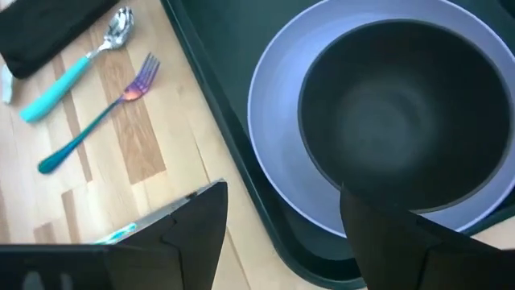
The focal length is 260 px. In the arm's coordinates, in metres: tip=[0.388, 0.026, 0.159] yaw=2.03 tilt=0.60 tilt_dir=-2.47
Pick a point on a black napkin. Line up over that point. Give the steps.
Black napkin: at (42, 23)
Where the gripper would land: (291, 199)
Error right in the picture ≈ -0.336 m
Error up in the picture ≈ 0.239 m
Picture right, in the arm's axes = (cos(yaw), sin(yaw)) = (cos(2.03), sin(2.03)) = (-0.443, 0.896)
Picture up, in the arm's axes = (-sin(yaw), cos(yaw)) = (-0.896, -0.443)
Move = error right · picture right + error up · picture up = -0.336 · (-0.443, 0.896) + 0.239 · (-0.896, -0.443) = (-0.065, -0.407) m
Target = tip + move = (0.388, 0.026) + (-0.065, -0.407) = (0.323, -0.381) m
Distance to move = √((-0.065)² + (-0.407)²) = 0.412 m
Lined up already (within 0.02 m)? 0.412 ≥ 0.02, so no
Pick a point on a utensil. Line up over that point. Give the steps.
Utensil: at (38, 109)
Where the gripper would land: (291, 199)
Error right in the picture ≈ -0.314 m
Error up in the picture ≈ 0.112 m
Picture right, in the arm's axes = (cos(yaw), sin(yaw)) = (cos(2.03), sin(2.03)) = (-0.443, 0.896)
Picture up, in the arm's axes = (-sin(yaw), cos(yaw)) = (-0.896, -0.443)
Move = error right · picture right + error up · picture up = -0.314 · (-0.443, 0.896) + 0.112 · (-0.896, -0.443) = (0.039, -0.331) m
Target = tip + move = (0.388, 0.026) + (0.039, -0.331) = (0.427, -0.305) m
Distance to move = √(0.039² + (-0.331)²) = 0.333 m
Lined up already (within 0.02 m)? 0.333 ≥ 0.02, so no
